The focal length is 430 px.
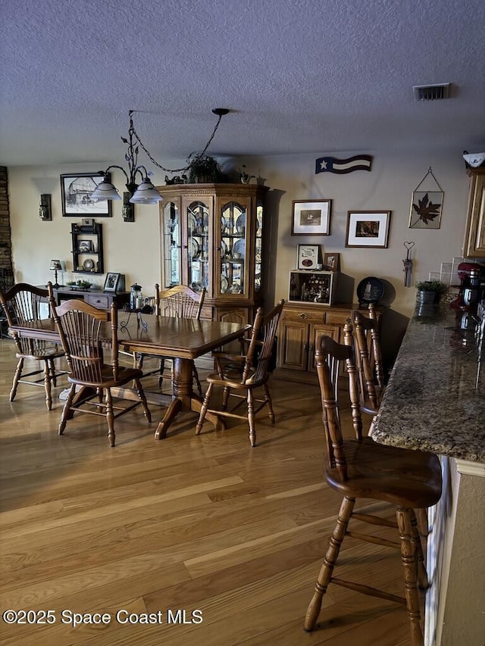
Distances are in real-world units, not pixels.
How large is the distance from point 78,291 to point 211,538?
4.05 metres

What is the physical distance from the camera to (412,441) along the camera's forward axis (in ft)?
3.73

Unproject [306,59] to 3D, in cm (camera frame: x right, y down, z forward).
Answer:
(32, -133, 216)

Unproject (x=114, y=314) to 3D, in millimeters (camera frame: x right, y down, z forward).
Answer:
(-813, -53, 2732)

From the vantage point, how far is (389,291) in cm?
439

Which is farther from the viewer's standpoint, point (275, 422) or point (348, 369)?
point (275, 422)

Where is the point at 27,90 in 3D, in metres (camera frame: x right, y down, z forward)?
(-1.38, -1.49, 2.75)

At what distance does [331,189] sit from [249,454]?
9.55ft

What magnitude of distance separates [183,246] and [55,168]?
239 centimetres

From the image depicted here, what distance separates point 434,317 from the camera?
10.8ft

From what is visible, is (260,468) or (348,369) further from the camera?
(260,468)

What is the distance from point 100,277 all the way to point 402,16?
4.74 meters

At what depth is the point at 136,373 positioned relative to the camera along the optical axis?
3148 millimetres

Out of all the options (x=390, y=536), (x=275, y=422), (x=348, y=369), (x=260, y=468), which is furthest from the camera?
(x=275, y=422)

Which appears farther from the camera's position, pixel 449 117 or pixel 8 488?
pixel 449 117

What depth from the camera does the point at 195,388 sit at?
4008mm

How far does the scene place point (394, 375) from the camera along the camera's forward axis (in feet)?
5.82

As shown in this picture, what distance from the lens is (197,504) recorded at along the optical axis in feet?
7.61

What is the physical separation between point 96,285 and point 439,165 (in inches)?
167

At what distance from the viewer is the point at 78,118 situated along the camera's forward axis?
3369 millimetres

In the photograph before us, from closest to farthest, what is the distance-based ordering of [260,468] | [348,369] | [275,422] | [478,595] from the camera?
[478,595] → [348,369] → [260,468] → [275,422]

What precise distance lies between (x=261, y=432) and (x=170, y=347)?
3.19 feet

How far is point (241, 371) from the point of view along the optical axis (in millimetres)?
4332
